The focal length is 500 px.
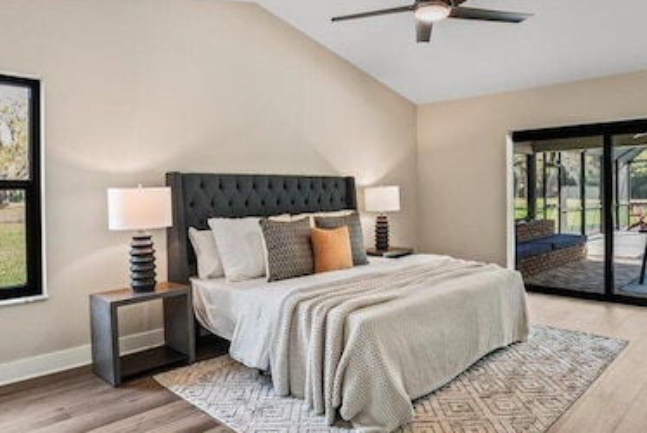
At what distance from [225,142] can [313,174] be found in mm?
1124

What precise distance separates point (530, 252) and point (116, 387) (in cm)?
465

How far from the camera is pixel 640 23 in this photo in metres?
3.95

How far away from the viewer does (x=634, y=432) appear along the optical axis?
2518mm

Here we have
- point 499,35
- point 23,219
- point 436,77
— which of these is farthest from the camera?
point 436,77

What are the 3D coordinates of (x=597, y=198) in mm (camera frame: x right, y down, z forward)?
(3086, -207, 5315)

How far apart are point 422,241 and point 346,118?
7.01ft

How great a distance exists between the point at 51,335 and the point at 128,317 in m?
0.53

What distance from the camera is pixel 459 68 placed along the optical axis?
5.41 metres

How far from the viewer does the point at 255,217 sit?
15.4 feet

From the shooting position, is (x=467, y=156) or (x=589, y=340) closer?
(x=589, y=340)

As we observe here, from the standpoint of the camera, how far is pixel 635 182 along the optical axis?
503cm

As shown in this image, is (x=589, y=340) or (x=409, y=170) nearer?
(x=589, y=340)

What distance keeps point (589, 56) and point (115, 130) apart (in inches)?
172

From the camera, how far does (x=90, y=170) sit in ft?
12.9

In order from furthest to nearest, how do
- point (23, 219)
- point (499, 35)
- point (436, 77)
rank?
point (436, 77)
point (499, 35)
point (23, 219)

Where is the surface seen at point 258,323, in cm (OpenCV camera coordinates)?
(-41, 70, 340)

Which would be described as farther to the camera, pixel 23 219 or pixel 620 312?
pixel 620 312

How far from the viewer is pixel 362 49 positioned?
5.38 metres

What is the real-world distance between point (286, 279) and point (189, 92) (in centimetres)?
186

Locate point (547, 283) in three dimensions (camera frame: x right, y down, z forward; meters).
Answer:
(2.73, 0.80, 5.84)

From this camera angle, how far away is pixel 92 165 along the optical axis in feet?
12.9

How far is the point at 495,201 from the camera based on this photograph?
5.96 metres
